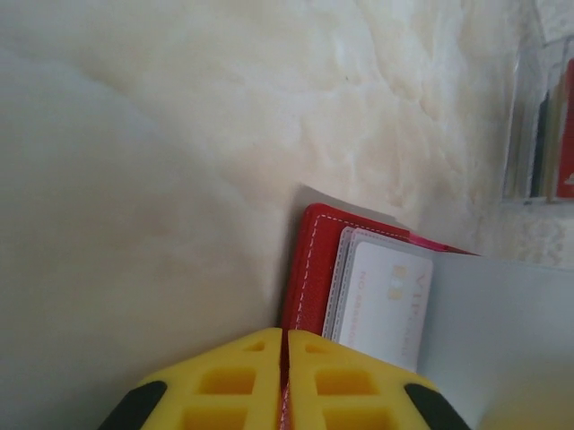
forward TCP travel left to the red leather-like folding card holder @ (x=309, y=269) - 1.0 centimetres
Image-frame vertical shift to point the jaws at the red leather-like folding card holder @ (x=309, y=269) - up
the red leather-like folding card holder @ (x=309, y=269) L-R distance from jaws - right: 0.7 centimetres
tool tip to the pale printed card @ (x=386, y=300) along axis - 2.1 centimetres
lateral gap from the fingertips to the pale printed card @ (x=386, y=300) - right: 3.3 centimetres
